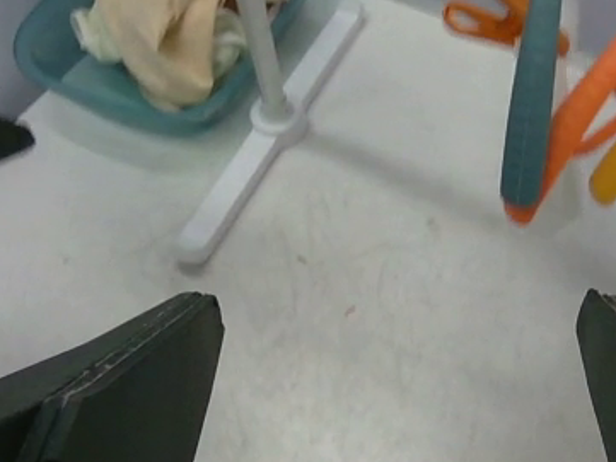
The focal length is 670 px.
(1) How far off is point (362, 213) from whoever took this picture?
Options: 0.186 metres | 0.660 metres | 0.350 metres
Solution: 0.660 metres
(2) Point (232, 268) — depth?
Options: 0.653 metres | 0.367 metres
Solution: 0.653 metres
(3) Point (386, 358) is how far from the camera?
Options: 0.272 metres | 0.582 metres
Solution: 0.582 metres
(4) Tell me the distance from the viewpoint to point (193, 234).
Options: 0.413 metres | 0.655 metres
Solution: 0.655 metres
